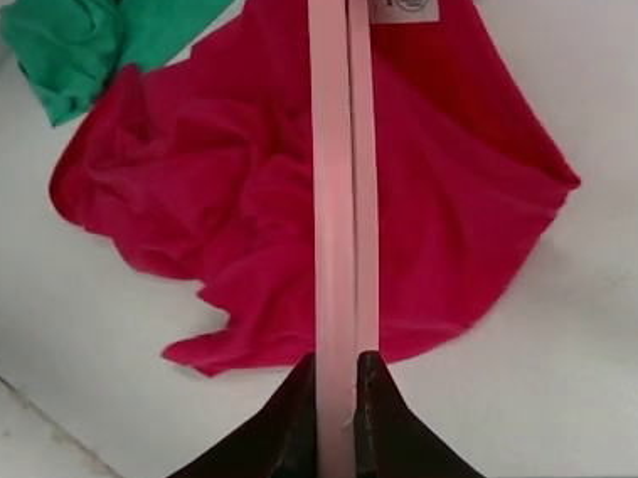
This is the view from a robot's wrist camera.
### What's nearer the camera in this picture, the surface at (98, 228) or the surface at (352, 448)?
the surface at (352, 448)

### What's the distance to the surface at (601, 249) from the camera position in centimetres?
36.8 cm

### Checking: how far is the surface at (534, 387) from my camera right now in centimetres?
35.6 cm

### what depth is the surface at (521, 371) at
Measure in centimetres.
36.2 cm

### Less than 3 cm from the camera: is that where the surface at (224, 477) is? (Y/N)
N

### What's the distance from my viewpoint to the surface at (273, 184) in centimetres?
42.7 cm

